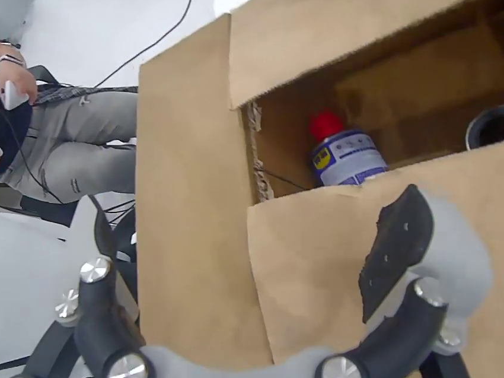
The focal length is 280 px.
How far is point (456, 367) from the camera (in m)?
0.07
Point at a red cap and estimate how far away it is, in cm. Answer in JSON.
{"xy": [327, 122], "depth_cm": 29.0}
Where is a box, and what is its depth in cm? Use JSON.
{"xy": [390, 22], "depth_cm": 16.8}
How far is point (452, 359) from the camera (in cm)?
6.8
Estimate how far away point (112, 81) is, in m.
1.74
